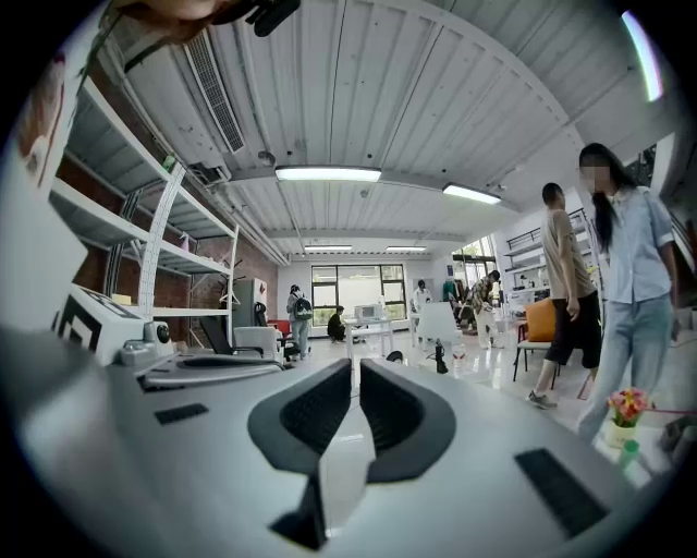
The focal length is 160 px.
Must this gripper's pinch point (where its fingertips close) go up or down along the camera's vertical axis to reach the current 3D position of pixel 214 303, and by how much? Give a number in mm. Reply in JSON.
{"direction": "down", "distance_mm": 337}

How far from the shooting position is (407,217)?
351.7 cm

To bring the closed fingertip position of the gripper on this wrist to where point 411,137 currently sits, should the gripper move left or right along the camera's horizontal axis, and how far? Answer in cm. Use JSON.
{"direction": "right", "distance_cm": 70.9}

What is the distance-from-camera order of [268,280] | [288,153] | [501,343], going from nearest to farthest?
1. [288,153]
2. [501,343]
3. [268,280]

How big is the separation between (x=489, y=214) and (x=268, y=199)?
190.06 inches

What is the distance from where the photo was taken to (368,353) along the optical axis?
341.1 cm

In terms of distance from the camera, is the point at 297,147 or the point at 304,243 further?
the point at 304,243

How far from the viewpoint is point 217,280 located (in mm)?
2172

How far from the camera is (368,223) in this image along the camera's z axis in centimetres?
379.9

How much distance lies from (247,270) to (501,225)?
20.257 ft

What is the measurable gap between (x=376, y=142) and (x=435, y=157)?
0.872 m

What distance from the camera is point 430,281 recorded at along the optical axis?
520.0 centimetres

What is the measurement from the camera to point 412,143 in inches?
65.37

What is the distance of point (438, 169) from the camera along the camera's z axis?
2.061 metres

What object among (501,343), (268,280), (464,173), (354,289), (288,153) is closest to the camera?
(288,153)

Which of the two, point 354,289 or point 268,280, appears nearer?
point 268,280

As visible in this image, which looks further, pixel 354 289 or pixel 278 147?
pixel 354 289

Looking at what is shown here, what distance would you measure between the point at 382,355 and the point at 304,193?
11.199 ft

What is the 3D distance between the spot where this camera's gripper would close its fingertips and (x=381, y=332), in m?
2.909

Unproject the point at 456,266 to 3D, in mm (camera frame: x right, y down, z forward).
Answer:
(3700, -415, 5311)

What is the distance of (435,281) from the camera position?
17.161 feet

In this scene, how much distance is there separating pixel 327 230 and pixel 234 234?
249.5 cm

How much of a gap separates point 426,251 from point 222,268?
5.271 meters

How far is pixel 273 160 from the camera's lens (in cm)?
140.5

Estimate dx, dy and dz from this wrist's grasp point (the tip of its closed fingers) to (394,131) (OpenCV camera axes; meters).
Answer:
(0.486, -1.749, 1.391)

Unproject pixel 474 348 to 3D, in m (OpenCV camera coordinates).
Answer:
(2.424, 1.406, 2.716)

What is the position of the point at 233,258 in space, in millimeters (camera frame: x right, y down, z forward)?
(-1372, -221, 1638)
